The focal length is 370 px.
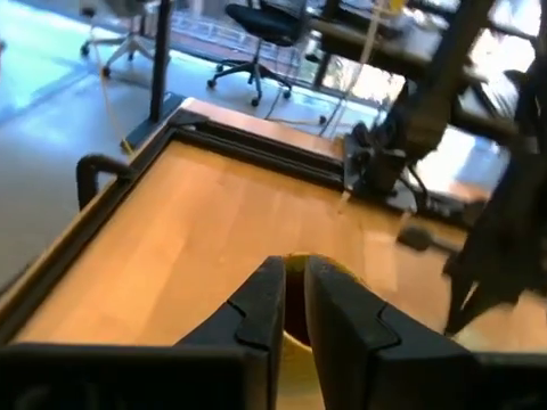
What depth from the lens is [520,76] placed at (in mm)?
361

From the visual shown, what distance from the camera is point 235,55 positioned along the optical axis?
313.2 cm

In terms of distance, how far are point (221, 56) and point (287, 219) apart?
9.558 feet

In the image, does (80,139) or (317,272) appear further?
(80,139)

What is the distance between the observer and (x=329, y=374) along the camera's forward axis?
0.079 m

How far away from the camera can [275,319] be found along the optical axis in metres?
0.068

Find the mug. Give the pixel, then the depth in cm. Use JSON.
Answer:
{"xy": [299, 367], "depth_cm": 27.6}

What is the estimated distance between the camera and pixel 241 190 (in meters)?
0.568

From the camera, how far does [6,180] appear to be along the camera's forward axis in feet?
5.214

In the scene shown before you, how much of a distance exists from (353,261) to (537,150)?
25.5 cm

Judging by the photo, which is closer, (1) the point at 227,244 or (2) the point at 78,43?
(1) the point at 227,244

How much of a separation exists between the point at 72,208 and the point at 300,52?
2.283 meters

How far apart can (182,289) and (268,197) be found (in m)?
0.221

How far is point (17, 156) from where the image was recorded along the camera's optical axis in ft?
5.666

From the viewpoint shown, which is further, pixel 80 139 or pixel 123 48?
pixel 123 48

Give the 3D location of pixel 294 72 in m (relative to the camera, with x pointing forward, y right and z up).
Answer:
(3.169, 0.174, 1.130)

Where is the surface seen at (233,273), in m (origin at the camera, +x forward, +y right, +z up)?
(0.442, -0.049, -0.083)

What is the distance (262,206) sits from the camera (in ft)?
1.814
